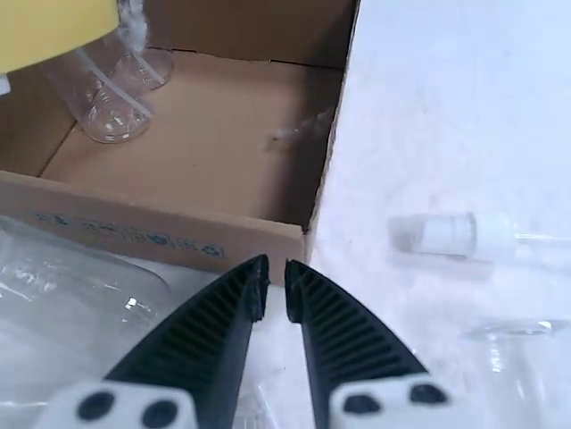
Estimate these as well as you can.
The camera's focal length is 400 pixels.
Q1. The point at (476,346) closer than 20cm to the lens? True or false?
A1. true

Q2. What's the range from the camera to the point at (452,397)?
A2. 7.6cm

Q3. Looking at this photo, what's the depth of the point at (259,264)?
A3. 13.0cm

